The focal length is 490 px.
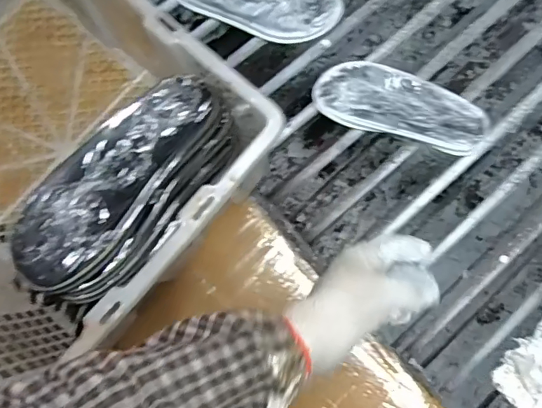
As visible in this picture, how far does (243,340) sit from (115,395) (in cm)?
9.5

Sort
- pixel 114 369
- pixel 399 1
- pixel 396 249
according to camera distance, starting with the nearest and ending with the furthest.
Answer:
1. pixel 114 369
2. pixel 396 249
3. pixel 399 1

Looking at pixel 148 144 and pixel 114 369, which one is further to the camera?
pixel 148 144

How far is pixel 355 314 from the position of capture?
0.387m

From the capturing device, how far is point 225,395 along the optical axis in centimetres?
37.7

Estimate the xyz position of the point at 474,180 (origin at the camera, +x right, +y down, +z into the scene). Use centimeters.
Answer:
(44.2, -5.1, 101.5)

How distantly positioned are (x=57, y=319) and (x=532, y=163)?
2.106 ft

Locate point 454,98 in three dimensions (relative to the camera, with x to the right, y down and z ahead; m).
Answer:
(0.253, -0.143, 0.646)

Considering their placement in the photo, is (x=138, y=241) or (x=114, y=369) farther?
(x=138, y=241)

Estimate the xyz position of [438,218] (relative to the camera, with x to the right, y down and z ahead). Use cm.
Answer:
(35.8, 2.9, 100.2)

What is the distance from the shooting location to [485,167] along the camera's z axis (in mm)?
1013

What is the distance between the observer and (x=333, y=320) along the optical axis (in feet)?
1.269

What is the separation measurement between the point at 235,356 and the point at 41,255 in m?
0.200

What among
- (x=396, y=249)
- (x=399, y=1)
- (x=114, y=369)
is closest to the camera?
(x=114, y=369)

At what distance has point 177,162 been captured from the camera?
0.472m

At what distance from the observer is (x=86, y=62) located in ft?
2.204

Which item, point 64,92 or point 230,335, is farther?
point 64,92

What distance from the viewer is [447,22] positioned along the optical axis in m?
1.152

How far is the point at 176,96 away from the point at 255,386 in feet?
0.917

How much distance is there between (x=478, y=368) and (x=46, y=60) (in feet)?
2.236

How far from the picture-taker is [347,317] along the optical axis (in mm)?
387

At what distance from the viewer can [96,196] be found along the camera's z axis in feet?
1.538

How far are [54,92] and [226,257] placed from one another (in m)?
0.314
